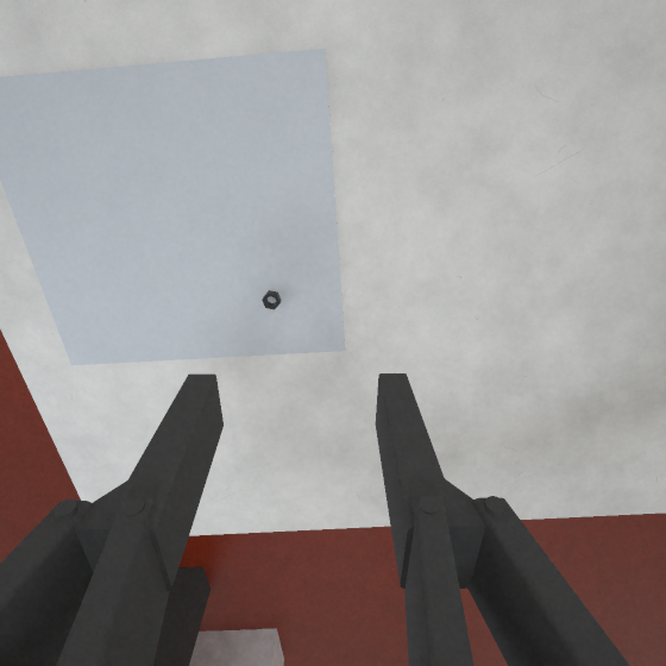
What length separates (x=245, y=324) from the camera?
1.451ft

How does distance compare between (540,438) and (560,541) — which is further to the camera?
(560,541)

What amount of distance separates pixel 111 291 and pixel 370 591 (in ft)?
5.255

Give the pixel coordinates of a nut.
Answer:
[271,295]

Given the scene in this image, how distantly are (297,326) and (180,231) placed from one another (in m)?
0.145

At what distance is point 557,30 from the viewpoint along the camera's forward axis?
1.085ft

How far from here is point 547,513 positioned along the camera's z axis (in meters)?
0.552

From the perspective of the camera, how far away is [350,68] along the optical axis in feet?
1.129

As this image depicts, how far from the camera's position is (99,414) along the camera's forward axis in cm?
49.8

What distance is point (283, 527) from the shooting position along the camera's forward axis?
1.879ft

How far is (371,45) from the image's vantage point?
1.107 ft

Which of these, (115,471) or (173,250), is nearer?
(173,250)

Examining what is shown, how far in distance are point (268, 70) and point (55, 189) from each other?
22.0cm

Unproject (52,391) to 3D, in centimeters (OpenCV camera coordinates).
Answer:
(-31.8, 6.7, 48.6)

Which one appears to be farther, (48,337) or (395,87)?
(48,337)

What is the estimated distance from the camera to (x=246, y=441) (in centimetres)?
51.1

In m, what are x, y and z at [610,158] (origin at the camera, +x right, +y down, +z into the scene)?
(0.240, -0.150, 0.369)

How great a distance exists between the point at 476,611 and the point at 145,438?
167.6cm
